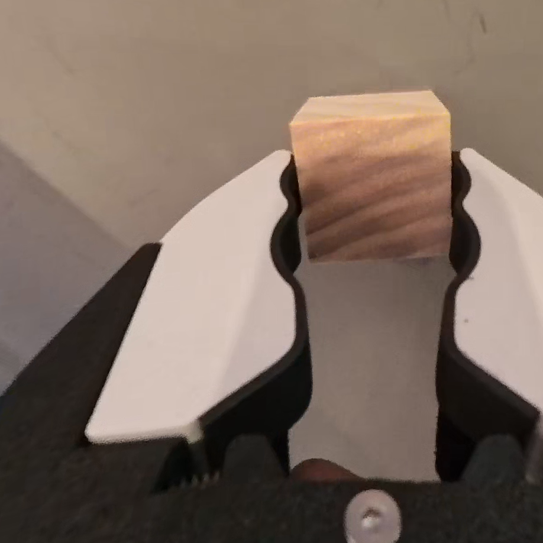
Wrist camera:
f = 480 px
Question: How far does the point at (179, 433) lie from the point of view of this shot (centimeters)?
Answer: The point at (179, 433) is at a depth of 7.0 cm.

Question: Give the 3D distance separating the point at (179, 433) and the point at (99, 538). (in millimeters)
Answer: The direct distance between the point at (179, 433) and the point at (99, 538) works out to 14 mm.

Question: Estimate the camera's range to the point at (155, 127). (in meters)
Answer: The distance between the lens and the point at (155, 127) is 0.162 m.

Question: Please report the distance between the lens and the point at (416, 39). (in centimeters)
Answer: Seen from the camera, the point at (416, 39) lies at a depth of 12.8 cm.

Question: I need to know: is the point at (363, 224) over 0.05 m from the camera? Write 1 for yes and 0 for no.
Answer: 1

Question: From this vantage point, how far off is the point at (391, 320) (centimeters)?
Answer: The point at (391, 320) has a depth from the camera of 17.8 cm.

